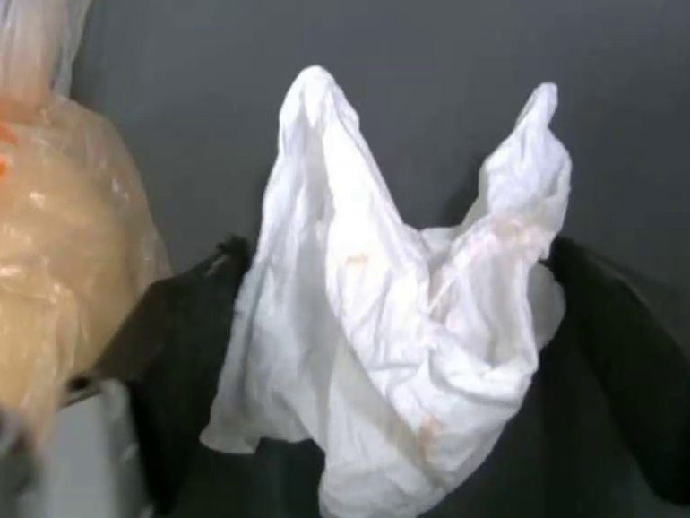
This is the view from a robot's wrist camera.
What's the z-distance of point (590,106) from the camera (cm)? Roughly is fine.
15
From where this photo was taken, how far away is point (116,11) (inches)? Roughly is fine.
7
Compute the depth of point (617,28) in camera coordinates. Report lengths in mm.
166
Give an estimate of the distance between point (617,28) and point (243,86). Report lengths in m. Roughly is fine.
0.15
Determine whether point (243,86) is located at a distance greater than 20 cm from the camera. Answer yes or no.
no
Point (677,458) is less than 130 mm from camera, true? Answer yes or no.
yes
